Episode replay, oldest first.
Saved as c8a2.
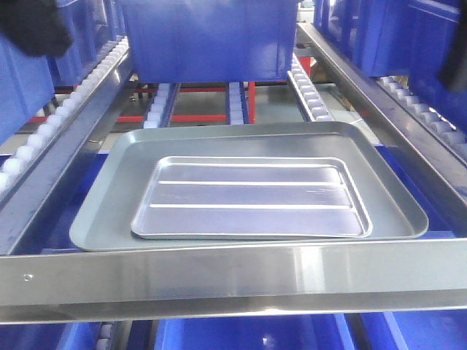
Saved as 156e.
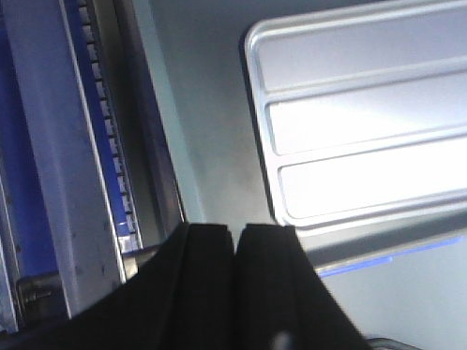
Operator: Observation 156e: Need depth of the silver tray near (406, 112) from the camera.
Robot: 309 mm
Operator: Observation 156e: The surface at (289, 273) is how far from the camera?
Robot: 88 mm
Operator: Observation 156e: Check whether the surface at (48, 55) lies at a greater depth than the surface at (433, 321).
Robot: No
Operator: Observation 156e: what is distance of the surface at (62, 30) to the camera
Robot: 286 mm
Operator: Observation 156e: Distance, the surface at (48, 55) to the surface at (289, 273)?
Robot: 248 mm
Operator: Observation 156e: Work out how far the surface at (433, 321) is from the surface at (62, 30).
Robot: 1032 mm
